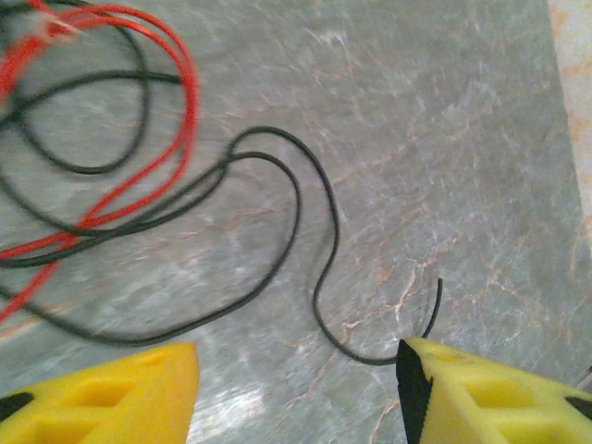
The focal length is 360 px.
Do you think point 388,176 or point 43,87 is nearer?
point 43,87

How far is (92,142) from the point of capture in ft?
0.53

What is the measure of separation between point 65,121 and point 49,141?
1.1 centimetres

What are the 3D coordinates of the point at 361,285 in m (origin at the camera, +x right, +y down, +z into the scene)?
(0.045, 0.041, 0.237)

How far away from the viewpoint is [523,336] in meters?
0.34

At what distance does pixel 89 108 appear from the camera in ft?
0.53

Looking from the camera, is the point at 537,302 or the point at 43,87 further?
the point at 537,302

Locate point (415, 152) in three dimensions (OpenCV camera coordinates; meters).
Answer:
(0.095, -0.054, 0.279)

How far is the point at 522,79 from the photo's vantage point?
0.38 meters

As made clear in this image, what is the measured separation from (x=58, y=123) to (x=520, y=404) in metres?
0.18

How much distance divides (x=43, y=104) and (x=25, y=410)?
138 mm

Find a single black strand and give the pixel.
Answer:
[336,222]

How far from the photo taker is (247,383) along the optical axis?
190mm

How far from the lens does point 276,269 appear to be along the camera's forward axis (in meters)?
0.20

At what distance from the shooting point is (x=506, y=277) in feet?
1.08

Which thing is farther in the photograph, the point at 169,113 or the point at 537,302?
the point at 537,302

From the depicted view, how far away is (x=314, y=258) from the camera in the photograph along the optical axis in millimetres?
220

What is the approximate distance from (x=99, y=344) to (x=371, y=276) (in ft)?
0.53
